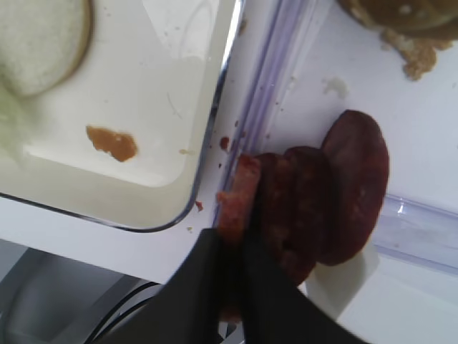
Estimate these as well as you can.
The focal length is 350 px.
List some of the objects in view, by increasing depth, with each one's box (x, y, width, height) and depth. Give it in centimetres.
- red sausage slice: [285, 147, 51, 135], 12.0 cm
- red sausage slice: [318, 110, 71, 155], 12.1 cm
- red sausage slice: [258, 153, 38, 109], 12.2 cm
- white round slice: [0, 0, 91, 96], 14.1 cm
- clear plastic container: [222, 0, 236, 274], 14.7 cm

